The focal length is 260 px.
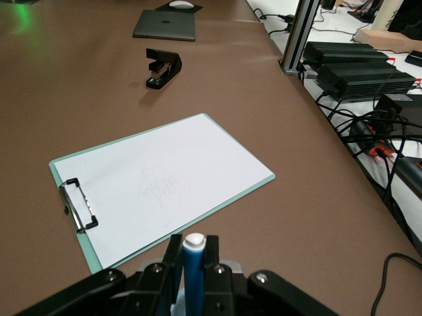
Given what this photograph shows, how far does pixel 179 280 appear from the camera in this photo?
0.146m

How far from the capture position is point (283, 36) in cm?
104.6

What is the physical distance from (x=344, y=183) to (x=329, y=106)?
0.949 feet

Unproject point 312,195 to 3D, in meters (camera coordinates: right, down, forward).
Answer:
(0.166, 0.061, 0.421)

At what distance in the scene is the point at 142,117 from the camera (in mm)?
529

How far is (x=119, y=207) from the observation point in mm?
361

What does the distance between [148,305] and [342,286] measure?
0.311 meters

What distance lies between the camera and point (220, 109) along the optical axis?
58.1 cm

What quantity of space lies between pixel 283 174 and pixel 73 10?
41.74 inches

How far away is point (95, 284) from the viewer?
10.6cm

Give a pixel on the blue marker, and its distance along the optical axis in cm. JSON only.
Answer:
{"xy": [194, 275], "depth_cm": 15.2}

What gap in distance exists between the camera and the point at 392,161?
0.508m

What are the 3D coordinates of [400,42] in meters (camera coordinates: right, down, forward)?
(0.780, -0.486, 1.050)

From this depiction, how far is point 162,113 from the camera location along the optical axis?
54.3 centimetres

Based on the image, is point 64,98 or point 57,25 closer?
point 64,98

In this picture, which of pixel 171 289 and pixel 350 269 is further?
pixel 350 269

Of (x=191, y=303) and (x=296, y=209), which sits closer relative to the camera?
(x=191, y=303)

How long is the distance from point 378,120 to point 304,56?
17.53 inches
